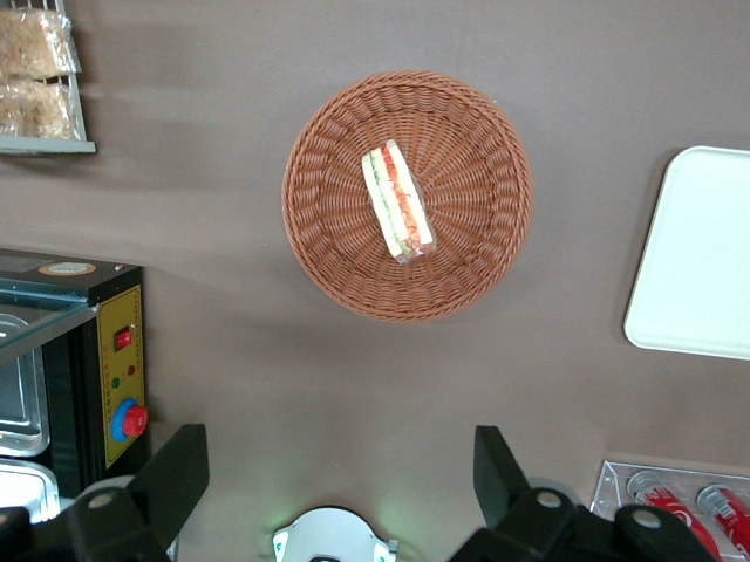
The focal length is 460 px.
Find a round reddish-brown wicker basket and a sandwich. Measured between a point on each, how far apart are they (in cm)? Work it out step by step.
Round reddish-brown wicker basket: at (318, 234), depth: about 58.2 cm
Sandwich: at (397, 203), depth: about 49.0 cm
Offset in the image plane: about 10.1 cm
Depth offset = 58.2 - 49.0 = 9.2 cm
Total distance = sqrt(offset in the image plane^2 + depth offset^2) = sqrt(10.1^2 + 9.2^2) = 13.7 cm
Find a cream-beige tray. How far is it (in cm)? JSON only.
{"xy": [697, 259], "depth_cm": 59.1}
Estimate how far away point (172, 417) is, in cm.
69.4
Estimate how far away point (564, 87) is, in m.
0.545
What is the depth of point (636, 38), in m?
0.527
